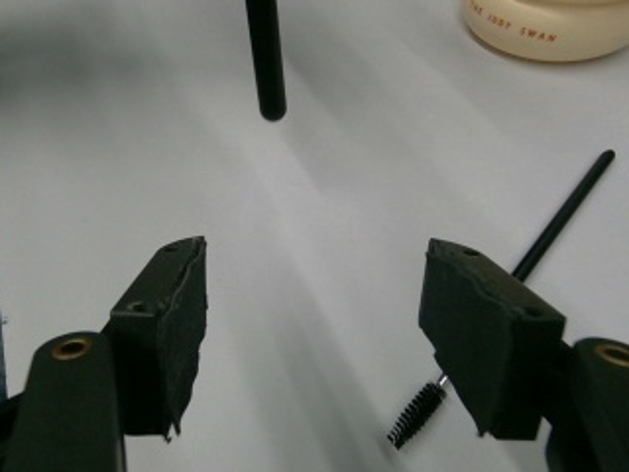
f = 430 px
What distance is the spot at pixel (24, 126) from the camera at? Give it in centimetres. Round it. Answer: 25 cm or so.
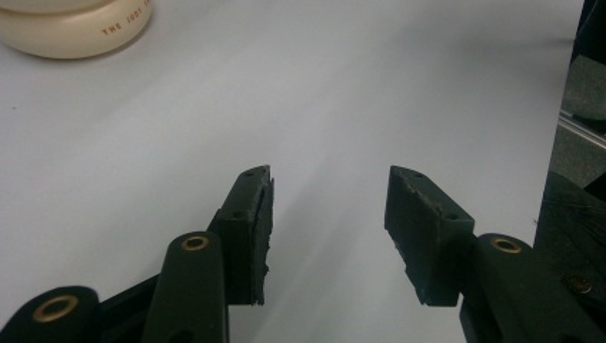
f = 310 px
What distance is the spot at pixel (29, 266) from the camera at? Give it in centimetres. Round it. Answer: 14 cm or so.
